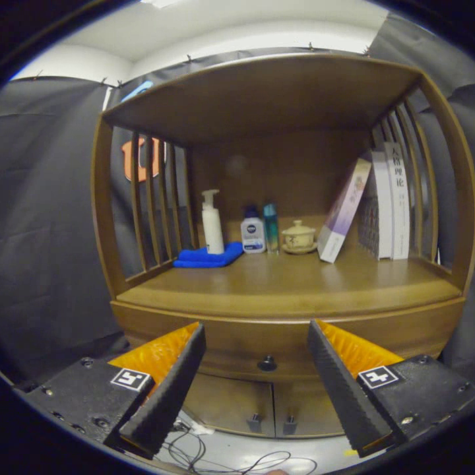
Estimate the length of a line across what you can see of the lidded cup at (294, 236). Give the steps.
Real span: about 7.9 cm
Opposite edges: (281, 237), (315, 236)
Span in pixels = sqrt((315 - 281)^2 + (237 - 236)^2) = 34 px
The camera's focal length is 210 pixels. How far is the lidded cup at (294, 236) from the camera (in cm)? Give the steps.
Distance = focal length * real span / span in pixels = 210 * 7.9 / 34 = 48.8 cm
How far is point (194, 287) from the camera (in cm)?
34.4
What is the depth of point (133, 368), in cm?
7.5
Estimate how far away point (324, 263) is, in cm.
40.1
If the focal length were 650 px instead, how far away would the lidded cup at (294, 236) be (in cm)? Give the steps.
Distance = focal length * real span / span in pixels = 650 * 7.9 / 34 = 151.0 cm
